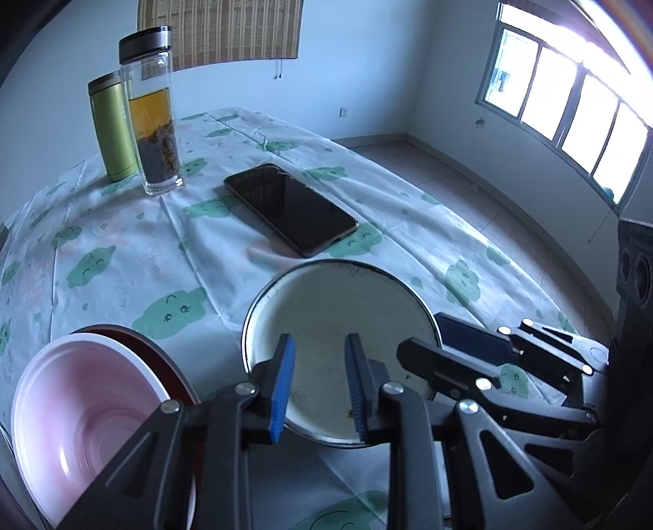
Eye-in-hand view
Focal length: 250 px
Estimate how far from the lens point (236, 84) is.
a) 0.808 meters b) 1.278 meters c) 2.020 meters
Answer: b
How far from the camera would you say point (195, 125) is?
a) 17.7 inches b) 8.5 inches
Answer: a
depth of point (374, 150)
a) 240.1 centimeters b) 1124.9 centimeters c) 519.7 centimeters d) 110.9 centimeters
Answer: a
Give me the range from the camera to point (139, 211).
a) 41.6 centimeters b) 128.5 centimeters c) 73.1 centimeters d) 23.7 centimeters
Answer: d
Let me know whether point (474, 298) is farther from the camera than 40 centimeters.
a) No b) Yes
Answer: a
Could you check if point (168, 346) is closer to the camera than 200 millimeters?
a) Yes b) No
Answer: a
